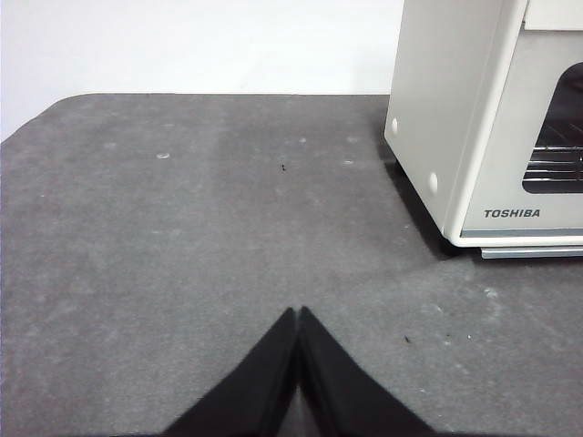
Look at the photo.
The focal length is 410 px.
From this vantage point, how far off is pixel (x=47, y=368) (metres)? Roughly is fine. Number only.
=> 0.24
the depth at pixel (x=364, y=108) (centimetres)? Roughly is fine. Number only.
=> 65
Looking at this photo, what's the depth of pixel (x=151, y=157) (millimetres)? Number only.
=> 488
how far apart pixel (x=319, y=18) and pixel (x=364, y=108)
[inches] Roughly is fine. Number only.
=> 6
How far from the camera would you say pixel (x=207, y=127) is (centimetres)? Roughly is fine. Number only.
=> 57
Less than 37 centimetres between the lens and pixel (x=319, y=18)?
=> No
